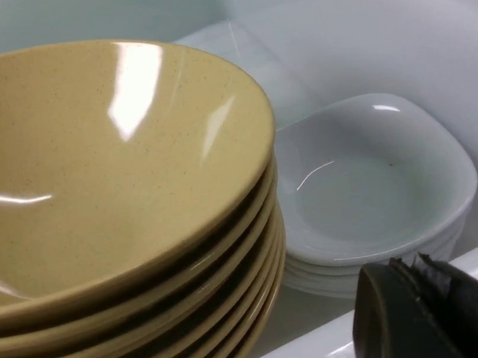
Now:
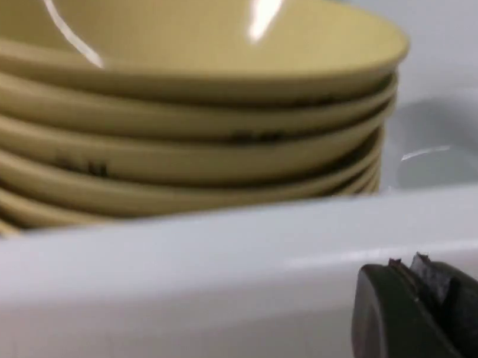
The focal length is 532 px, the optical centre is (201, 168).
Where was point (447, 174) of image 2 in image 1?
[351, 188]
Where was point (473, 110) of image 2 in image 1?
[357, 117]
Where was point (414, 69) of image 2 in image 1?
[301, 59]
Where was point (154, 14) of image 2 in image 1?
[36, 135]
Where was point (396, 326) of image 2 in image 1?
on the gripper
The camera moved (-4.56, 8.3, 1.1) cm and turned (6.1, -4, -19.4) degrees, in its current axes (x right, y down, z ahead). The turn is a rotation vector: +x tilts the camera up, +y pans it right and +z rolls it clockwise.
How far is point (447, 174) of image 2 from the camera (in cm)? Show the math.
Same point in image 1: (351, 188)
Lens distortion: small
Corrected for the turn = (351, 188) rotated by (-6.1, 4, 19.4) degrees = (368, 302)
Shift in y = 302 − 174 = 128 px
Pixels from centre = 302 − 168 = 134 px
Depth = (focal length × move down − pixels from centre × move ahead) / shift = (532 × 8.3 − 134 × 1.1) / 128 = (4415.6 − 147.4) / 128 = 4268.2 / 128 = 33.3 cm
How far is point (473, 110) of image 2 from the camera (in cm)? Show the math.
Same point in image 1: (357, 117)
Lens distortion: small
Corrected for the turn = (357, 117) rotated by (-6.1, 4, 19.4) degrees = (396, 235)
Shift in y = 235 − 110 = 125 px
Pixels from centre = 235 − 168 = 67 px
Depth = (focal length × move down − pixels from centre × move ahead) / shift = (532 × 8.3 − 67 × 1.1) / 125 = (4415.6 − 73.7) / 125 = 4341.9 / 125 = 34.7 cm
